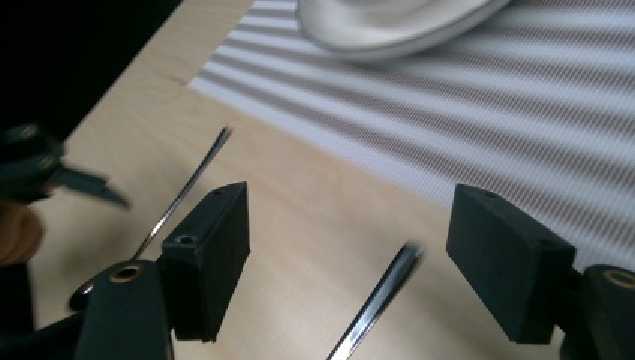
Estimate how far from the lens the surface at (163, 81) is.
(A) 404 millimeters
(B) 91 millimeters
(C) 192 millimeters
(A) 404 millimeters
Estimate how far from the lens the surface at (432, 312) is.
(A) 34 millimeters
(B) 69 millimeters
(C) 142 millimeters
(C) 142 millimeters
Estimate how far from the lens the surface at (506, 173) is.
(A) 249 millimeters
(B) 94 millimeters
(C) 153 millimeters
(C) 153 millimeters
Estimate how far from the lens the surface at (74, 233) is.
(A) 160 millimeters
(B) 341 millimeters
(B) 341 millimeters
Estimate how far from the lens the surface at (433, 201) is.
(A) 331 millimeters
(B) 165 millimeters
(B) 165 millimeters
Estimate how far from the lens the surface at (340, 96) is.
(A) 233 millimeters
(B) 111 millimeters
(A) 233 millimeters
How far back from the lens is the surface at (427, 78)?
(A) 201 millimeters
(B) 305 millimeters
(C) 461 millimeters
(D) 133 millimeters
(A) 201 millimeters
